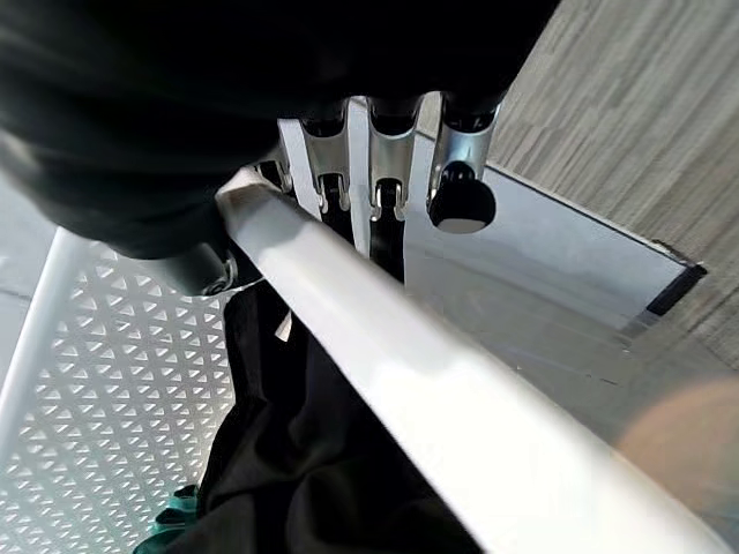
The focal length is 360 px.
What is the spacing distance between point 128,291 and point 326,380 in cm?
9.1

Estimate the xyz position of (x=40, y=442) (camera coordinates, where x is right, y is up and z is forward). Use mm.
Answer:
(-132, -63, 154)

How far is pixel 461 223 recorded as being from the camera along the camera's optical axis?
0.350 ft

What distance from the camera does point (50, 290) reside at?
126 millimetres

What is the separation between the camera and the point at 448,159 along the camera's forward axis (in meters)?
0.10

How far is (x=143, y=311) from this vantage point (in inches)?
5.57

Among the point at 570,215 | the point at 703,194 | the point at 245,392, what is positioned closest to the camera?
the point at 245,392

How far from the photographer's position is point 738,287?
0.77 m

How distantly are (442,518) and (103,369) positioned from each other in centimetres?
14.1

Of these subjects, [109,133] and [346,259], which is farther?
[346,259]

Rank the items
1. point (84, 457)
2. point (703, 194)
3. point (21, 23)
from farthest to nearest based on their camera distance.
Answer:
1. point (703, 194)
2. point (84, 457)
3. point (21, 23)

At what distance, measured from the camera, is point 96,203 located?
62 mm

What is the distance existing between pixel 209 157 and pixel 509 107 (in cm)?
111.6

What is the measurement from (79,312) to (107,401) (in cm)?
4.7

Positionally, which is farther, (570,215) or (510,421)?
(570,215)

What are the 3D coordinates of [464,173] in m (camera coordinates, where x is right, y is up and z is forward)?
(0.033, 0.035, 0.106)

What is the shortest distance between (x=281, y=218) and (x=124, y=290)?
86 millimetres

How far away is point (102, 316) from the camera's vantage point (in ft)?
0.45

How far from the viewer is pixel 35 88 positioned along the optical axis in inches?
1.81

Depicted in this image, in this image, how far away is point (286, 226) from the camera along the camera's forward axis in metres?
0.08

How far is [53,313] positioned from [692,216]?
1.25 meters

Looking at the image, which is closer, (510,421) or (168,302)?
(510,421)

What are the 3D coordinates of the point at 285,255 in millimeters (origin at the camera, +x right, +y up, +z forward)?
(-13, 8, 74)
